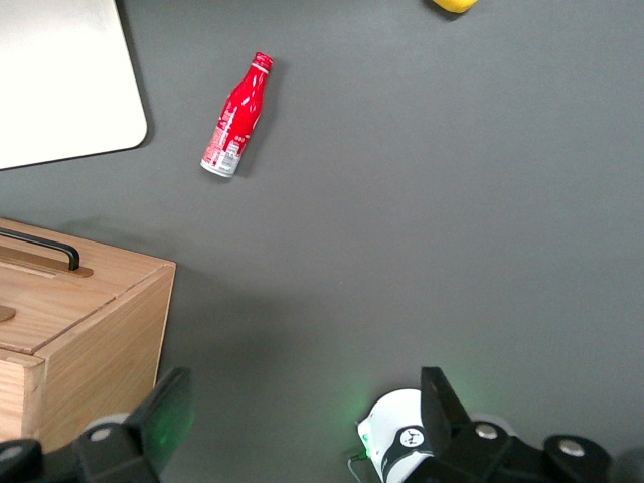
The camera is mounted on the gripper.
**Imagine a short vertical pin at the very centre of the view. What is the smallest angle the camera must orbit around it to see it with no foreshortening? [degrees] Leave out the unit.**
76

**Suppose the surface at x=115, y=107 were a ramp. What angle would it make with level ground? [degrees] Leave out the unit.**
1

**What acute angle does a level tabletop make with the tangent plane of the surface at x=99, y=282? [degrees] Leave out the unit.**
88

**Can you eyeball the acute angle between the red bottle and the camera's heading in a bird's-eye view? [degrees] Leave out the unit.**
24

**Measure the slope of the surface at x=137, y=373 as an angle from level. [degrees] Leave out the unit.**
89

